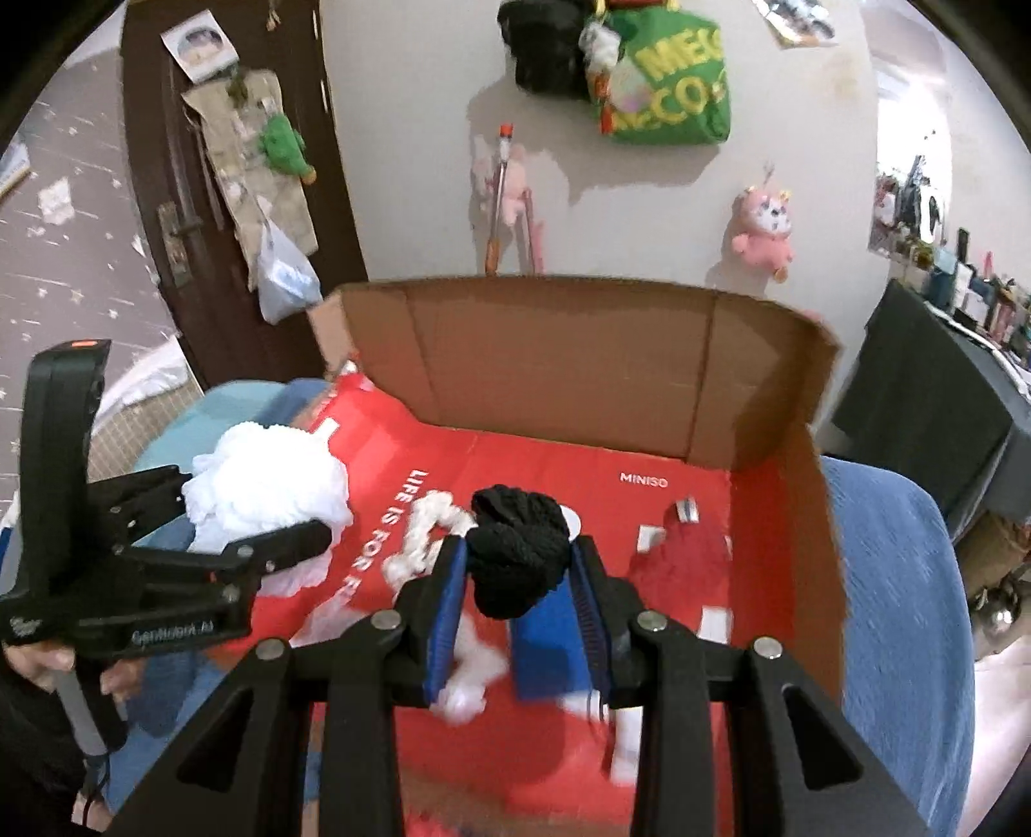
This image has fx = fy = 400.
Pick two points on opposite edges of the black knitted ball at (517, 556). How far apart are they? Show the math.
Actual span ≈ 4.1 cm
Edge pixels: (515, 487), (520, 615)
Span in pixels = √((520 − 515)² + (615 − 487)²) = 128 px
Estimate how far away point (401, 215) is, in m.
1.195
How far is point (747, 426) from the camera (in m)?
0.242
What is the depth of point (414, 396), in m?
0.335
